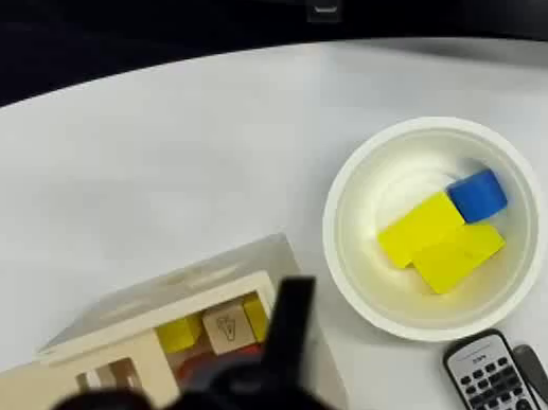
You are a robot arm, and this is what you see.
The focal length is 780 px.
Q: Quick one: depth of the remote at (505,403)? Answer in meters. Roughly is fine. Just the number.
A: 0.58
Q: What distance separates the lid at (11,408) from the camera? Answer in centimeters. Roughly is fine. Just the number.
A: 45
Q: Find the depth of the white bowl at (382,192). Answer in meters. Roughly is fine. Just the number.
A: 0.58
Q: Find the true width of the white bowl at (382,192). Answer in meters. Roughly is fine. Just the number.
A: 0.15
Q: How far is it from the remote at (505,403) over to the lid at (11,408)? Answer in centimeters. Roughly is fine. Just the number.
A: 33
